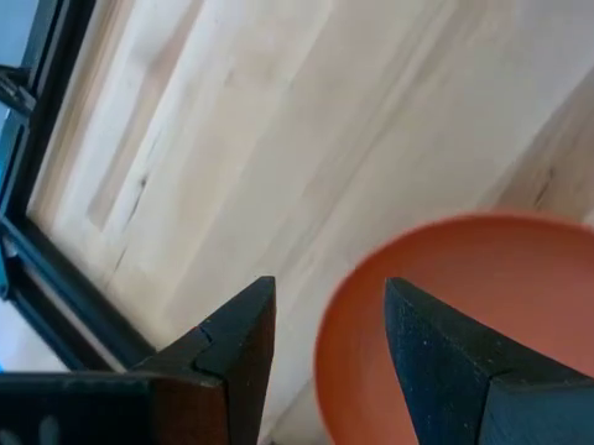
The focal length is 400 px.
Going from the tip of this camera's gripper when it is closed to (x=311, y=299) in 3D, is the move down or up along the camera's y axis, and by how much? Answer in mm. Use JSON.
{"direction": "down", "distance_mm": 33}

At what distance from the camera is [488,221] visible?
0.19m

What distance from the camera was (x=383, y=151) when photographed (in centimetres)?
23.9

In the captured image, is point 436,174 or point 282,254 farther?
point 282,254

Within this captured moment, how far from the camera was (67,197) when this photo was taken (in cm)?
36.3

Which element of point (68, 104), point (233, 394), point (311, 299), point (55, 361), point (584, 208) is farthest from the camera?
point (55, 361)

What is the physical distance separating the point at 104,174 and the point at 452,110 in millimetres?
277

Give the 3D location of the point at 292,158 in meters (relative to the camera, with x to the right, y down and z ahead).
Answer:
(-0.003, -0.042, 0.264)

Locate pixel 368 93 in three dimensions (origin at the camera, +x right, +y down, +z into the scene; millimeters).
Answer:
(42, -77, 238)

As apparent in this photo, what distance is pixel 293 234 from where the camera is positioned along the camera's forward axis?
0.27 meters

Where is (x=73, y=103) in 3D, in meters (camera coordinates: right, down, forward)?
(-0.192, -0.103, 0.344)

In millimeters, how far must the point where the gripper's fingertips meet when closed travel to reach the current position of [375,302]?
136

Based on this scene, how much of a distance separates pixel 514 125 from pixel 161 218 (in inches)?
9.92

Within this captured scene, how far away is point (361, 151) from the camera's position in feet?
0.80

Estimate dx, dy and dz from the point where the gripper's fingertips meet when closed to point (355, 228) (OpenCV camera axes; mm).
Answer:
(27, -16, 143)

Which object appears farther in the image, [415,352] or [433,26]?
[433,26]

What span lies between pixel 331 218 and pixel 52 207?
0.909 ft

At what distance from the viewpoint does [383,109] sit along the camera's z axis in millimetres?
235

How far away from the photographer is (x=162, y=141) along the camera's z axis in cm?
30.8

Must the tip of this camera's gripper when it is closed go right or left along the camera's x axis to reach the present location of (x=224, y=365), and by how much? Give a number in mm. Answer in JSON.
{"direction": "left", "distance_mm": 22}

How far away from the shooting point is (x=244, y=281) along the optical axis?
293 millimetres

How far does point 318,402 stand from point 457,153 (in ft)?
0.55

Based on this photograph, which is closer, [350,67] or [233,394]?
[233,394]

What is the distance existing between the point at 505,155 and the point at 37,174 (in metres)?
0.39

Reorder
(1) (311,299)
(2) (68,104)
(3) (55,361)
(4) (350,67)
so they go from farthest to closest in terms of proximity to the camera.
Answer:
1. (3) (55,361)
2. (2) (68,104)
3. (1) (311,299)
4. (4) (350,67)

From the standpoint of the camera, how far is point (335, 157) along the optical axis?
0.25 meters

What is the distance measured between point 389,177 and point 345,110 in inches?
1.92
